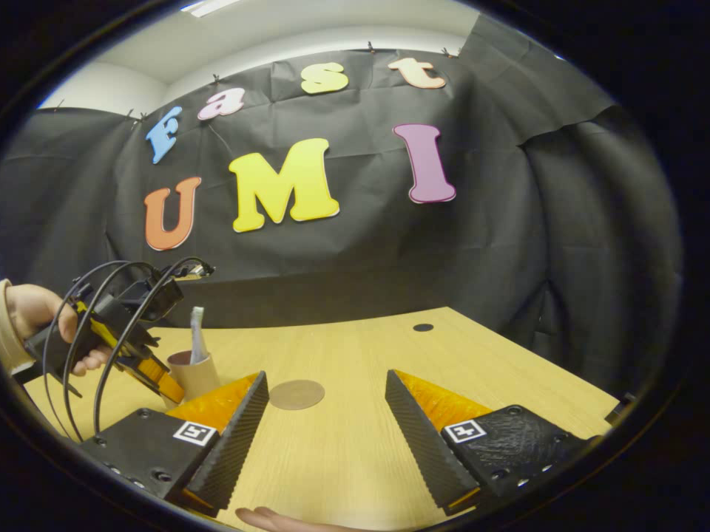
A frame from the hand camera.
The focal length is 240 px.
depth at pixel (245,423) = 3.3in.
pixel (388,357) observed depth = 17.8in.
far object pixel (469,253) vs pixel (303,381) = Pixel (469,253).
sensor-to-pixel (441,308) distance = 28.7in.
depth at pixel (515,335) = 26.7in.
depth at pixel (479,402) = 9.9in.
spatial distance pixel (479,402) to pixel (303,381) = 12.0in.
range pixel (245,423) to pixel (388,357) = 16.1in.
